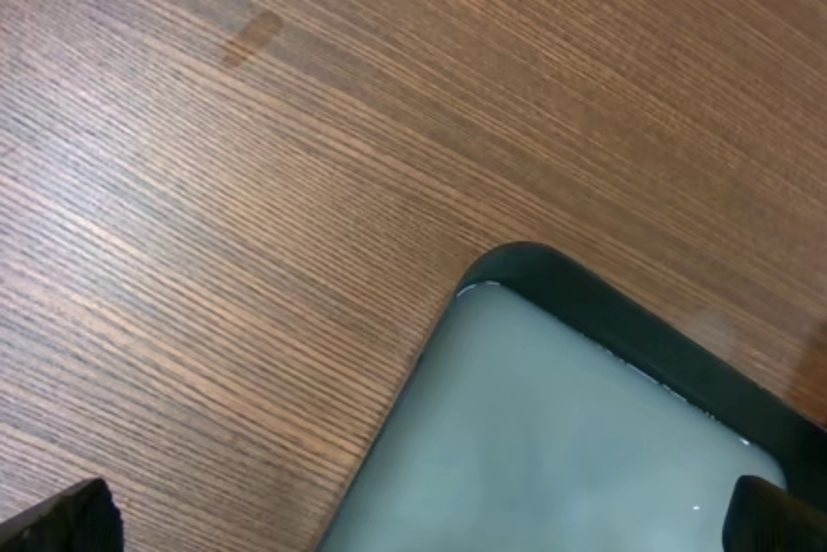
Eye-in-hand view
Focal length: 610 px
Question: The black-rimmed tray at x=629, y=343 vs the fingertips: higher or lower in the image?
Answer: higher

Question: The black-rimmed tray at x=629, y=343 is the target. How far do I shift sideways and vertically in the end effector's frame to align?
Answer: right by 3 in and down by 2 in

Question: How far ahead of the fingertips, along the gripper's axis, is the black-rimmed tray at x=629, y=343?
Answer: roughly 5 in

